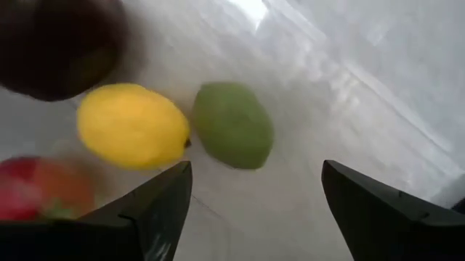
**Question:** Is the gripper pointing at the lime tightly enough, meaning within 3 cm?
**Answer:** yes

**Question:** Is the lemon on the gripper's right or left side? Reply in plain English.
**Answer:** left

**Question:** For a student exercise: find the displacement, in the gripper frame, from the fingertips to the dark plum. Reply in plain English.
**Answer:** Go 9.4 cm left, 5.6 cm up and 2.2 cm forward.

